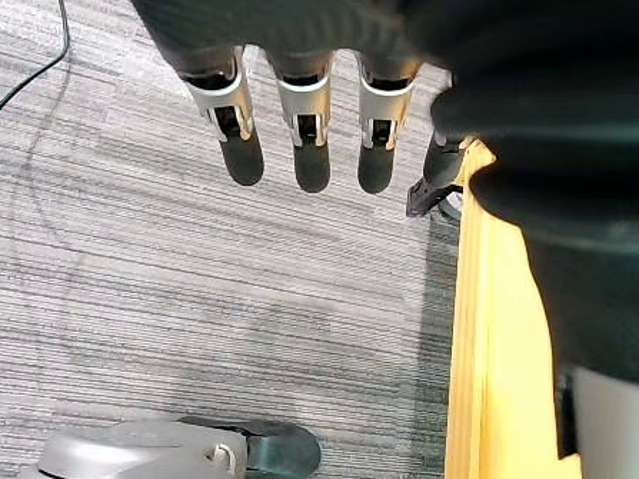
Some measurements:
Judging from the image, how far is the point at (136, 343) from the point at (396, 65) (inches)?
20.6
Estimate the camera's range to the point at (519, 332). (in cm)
44.0
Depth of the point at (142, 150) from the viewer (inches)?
24.7
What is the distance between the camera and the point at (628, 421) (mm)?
58
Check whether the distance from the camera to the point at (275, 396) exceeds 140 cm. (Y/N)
N.
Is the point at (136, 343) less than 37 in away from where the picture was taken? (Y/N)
Y.
